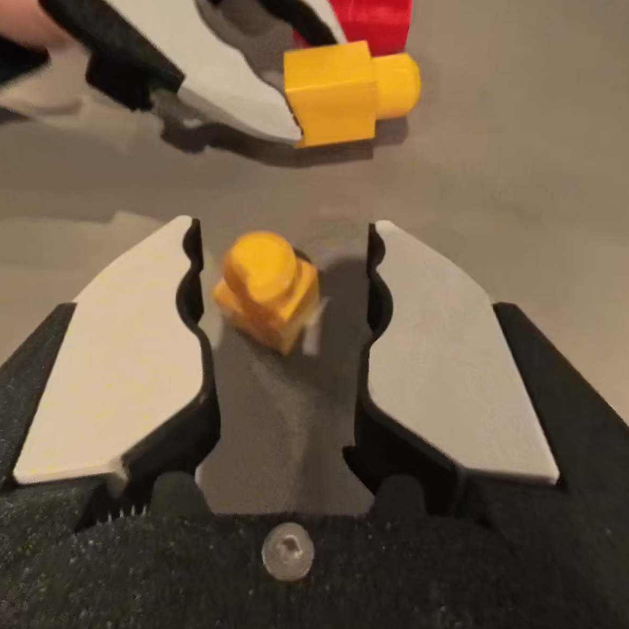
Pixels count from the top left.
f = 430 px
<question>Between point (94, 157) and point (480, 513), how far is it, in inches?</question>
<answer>10.1 inches</answer>
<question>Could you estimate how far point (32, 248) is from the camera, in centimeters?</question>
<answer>21.7 centimeters</answer>
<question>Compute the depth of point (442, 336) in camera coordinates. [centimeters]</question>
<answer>8.6 centimeters</answer>
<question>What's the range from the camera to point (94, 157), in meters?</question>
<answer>0.233 meters</answer>
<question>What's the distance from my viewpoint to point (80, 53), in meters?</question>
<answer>0.258 meters</answer>
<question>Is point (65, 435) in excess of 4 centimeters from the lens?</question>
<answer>Yes</answer>
